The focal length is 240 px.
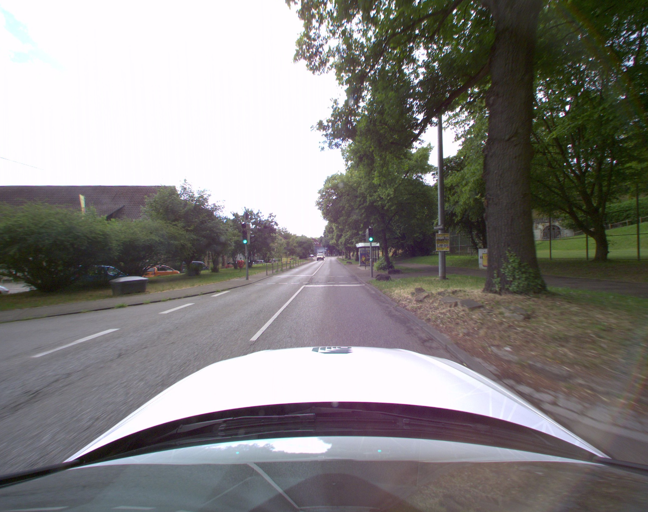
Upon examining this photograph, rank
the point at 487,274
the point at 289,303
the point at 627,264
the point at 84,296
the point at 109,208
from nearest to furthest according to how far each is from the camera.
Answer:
the point at 487,274, the point at 289,303, the point at 84,296, the point at 627,264, the point at 109,208

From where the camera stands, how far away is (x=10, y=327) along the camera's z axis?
19.6 feet

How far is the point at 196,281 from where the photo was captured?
15.2 metres

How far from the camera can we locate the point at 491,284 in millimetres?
5468

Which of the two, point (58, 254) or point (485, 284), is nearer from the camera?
point (485, 284)

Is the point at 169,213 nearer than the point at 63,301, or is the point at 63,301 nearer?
the point at 63,301

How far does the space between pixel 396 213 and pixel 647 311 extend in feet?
59.2

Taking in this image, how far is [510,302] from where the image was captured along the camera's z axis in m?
4.80

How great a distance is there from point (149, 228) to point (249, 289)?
24.1 ft

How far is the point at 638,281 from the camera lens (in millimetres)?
8206

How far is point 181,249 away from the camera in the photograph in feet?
49.8

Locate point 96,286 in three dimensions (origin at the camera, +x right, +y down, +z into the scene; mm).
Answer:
(-11762, 1613, 12275)

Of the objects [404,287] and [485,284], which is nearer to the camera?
[485,284]

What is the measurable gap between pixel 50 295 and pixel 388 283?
1453cm

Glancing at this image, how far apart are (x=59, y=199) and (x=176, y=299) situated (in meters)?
35.0

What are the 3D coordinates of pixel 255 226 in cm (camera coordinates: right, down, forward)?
(-885, -340, 2932)

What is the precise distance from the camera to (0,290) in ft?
39.3

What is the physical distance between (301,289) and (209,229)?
1139 cm

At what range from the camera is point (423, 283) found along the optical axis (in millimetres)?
10820

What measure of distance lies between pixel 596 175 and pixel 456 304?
1270 cm

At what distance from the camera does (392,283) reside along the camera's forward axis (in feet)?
36.7

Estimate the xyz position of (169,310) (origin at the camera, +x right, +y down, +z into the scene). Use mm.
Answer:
(-5033, 1734, 7674)

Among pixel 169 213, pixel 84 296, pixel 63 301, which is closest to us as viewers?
pixel 63 301
